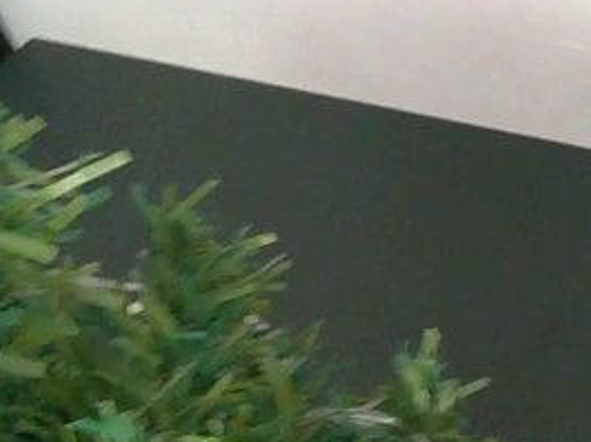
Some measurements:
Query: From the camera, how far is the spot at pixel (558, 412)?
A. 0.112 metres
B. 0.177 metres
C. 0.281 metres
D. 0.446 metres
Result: D
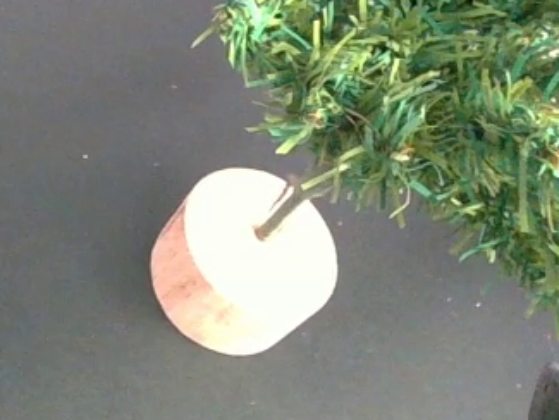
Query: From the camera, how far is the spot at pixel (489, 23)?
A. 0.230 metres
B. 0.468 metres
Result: A
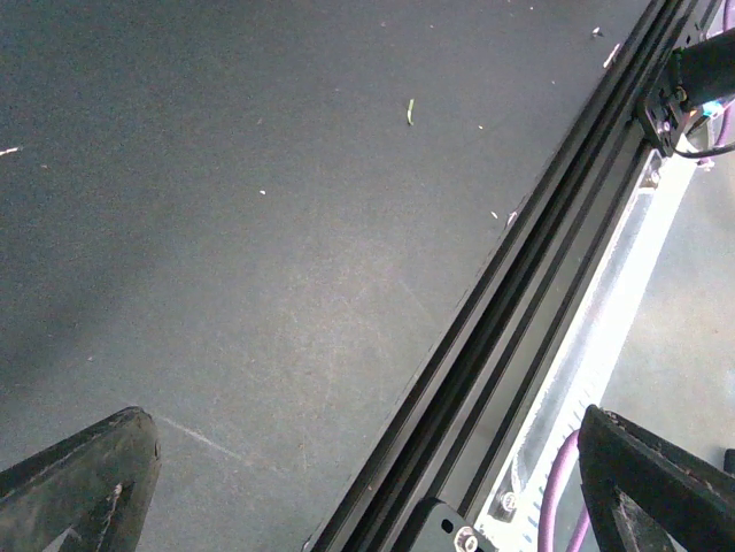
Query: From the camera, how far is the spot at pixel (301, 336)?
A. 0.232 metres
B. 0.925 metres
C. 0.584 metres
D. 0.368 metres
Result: A
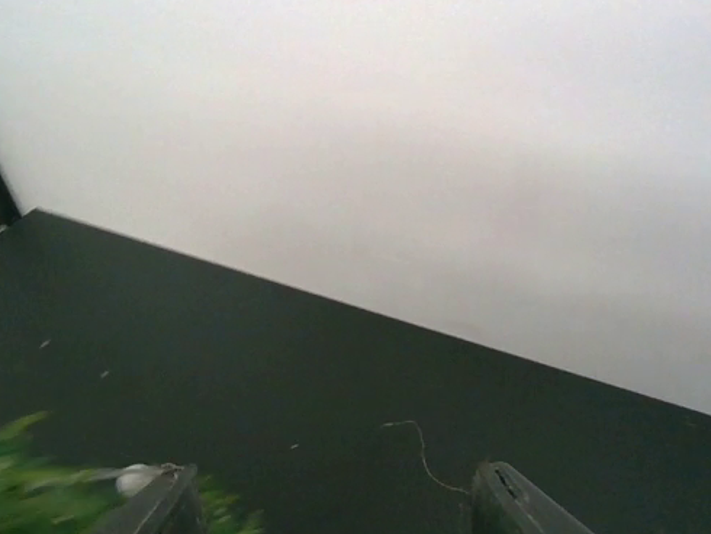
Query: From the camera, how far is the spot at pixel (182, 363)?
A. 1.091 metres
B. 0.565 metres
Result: B
